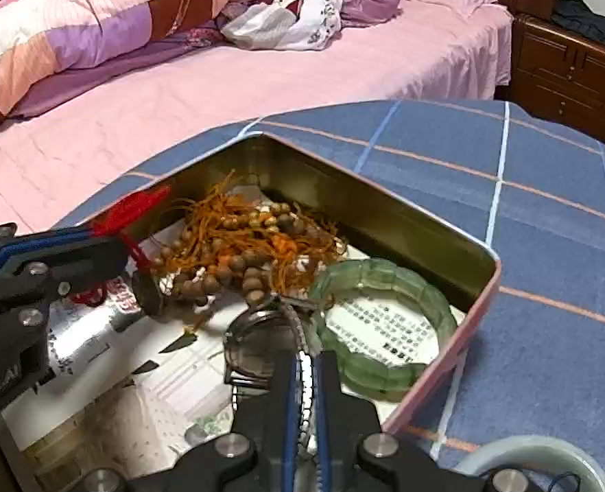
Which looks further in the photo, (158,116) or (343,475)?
(158,116)

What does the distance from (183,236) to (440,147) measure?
18.7cm

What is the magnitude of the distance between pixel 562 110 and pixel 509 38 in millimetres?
350

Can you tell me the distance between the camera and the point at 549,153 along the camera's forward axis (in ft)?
0.914

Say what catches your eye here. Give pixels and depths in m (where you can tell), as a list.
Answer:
- green bracelet [383, 324]
- watch [256, 344]: 0.143 m

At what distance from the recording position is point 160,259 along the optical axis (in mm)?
200

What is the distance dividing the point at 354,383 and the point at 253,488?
3.67 inches

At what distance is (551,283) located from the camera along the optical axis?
0.200 metres

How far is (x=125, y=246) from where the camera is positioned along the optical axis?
0.157 m

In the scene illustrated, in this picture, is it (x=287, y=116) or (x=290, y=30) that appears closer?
(x=287, y=116)

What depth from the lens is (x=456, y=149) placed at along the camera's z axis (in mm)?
281

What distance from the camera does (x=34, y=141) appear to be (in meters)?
0.633

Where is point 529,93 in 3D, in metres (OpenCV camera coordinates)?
(0.887, -0.602, 1.403)

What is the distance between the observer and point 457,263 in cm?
17.2

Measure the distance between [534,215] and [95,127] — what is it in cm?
67.0

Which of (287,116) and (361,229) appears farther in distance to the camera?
(287,116)

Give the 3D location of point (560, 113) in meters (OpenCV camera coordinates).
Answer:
(1.005, -0.522, 1.361)

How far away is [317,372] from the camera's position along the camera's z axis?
107mm
